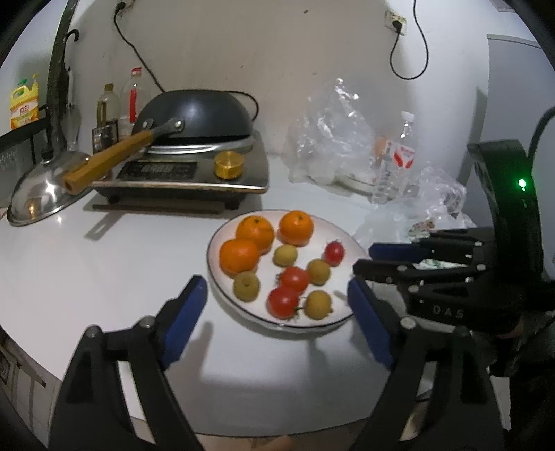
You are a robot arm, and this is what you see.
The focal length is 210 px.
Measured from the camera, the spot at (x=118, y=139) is 47.5 cm away.
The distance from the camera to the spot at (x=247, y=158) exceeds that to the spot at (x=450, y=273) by 23.1 cm.
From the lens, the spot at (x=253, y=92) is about 56.8 cm away.
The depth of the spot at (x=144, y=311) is 15.8 cm.
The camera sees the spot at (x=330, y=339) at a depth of 16.7 cm.
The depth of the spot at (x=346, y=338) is 16.9 cm.
